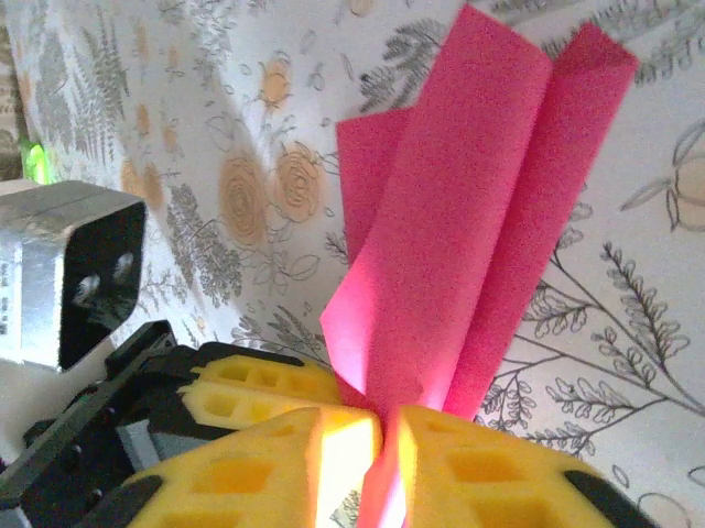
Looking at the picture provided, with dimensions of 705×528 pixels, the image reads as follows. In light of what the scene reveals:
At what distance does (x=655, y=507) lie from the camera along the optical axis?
0.09 metres

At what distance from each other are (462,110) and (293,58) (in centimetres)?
7.8

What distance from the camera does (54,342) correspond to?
10.6 centimetres

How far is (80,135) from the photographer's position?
36.2 cm

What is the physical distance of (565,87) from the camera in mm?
88

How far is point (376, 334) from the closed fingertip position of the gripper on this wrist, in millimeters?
42

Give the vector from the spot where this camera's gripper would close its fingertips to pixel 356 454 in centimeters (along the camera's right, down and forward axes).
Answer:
(-0.1, 2.5, 4.2)

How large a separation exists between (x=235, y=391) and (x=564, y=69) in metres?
0.12

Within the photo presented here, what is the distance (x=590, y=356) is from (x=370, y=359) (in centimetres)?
6.4

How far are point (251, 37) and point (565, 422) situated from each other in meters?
0.17

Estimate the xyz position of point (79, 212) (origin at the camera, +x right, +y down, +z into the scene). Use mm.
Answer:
(-70, -13, 108)

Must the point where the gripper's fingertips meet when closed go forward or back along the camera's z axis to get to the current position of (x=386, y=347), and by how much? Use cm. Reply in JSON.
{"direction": "forward", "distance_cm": 3.8}

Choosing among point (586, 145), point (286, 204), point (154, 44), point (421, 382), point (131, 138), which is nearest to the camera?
point (586, 145)

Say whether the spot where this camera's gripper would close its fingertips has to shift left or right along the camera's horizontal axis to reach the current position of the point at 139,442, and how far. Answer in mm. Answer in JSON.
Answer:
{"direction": "left", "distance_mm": 63}

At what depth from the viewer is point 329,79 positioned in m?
0.14

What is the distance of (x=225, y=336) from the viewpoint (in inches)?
8.92

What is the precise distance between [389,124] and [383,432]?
0.10m

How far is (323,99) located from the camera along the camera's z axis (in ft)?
0.47

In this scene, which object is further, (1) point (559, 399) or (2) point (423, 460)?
(1) point (559, 399)

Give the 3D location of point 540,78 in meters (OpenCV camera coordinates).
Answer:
(0.038, -0.038, 0.088)

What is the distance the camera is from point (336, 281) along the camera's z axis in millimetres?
153

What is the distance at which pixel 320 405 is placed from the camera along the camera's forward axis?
14.1 cm

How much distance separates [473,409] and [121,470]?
0.10 m

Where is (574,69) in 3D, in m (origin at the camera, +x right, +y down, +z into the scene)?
(0.044, -0.039, 0.086)

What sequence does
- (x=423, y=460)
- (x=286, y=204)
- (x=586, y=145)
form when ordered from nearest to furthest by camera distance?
(x=423, y=460) → (x=586, y=145) → (x=286, y=204)

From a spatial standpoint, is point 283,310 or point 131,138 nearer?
point 283,310

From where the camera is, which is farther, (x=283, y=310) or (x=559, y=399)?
(x=283, y=310)
